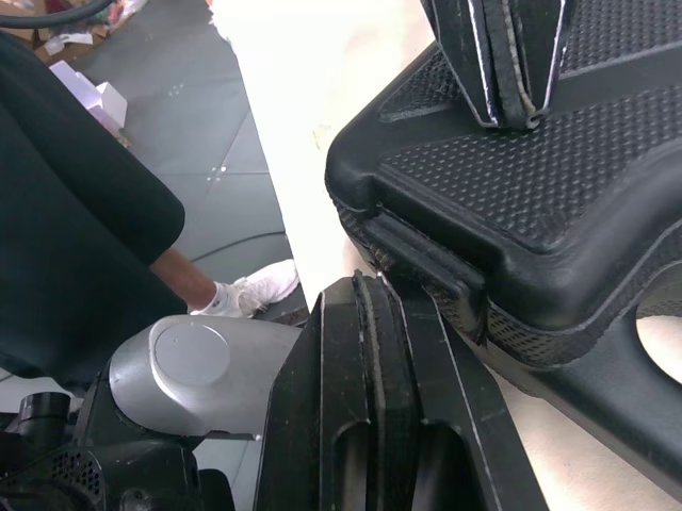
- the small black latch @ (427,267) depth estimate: 77 millimeters
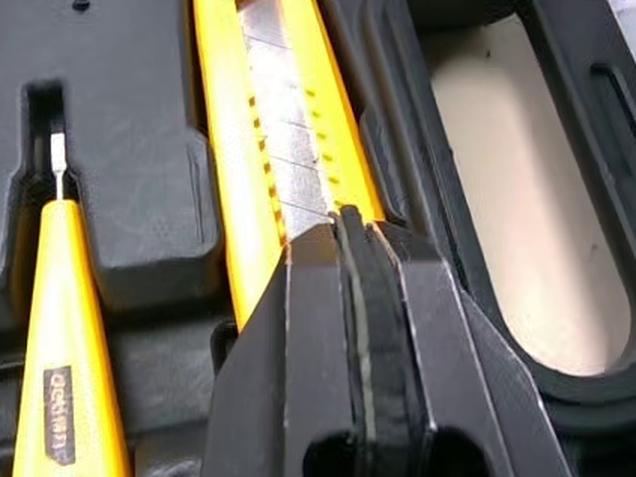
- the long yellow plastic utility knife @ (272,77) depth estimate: 114 millimeters
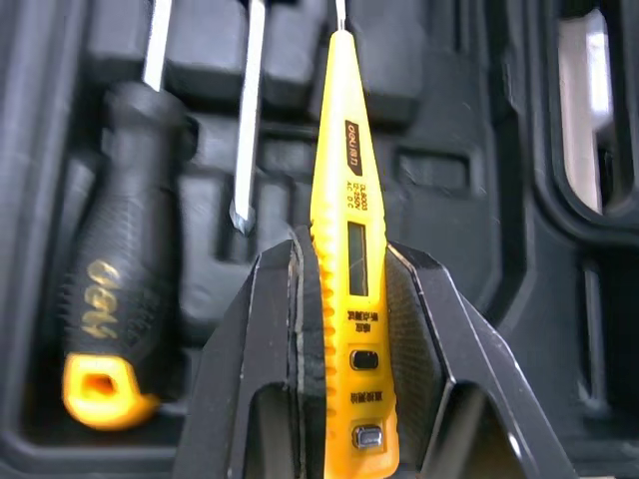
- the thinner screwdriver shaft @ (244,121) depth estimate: 116 millimeters
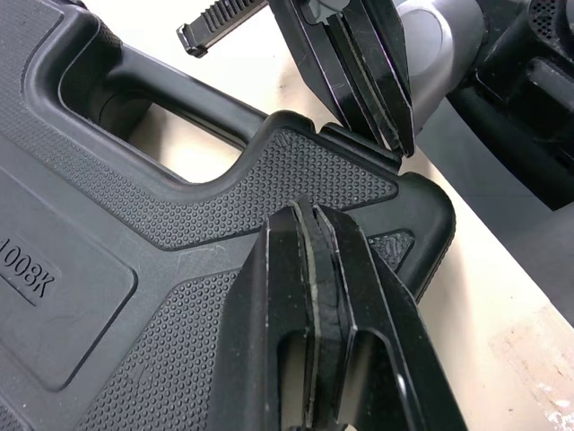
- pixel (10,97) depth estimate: 137 millimeters
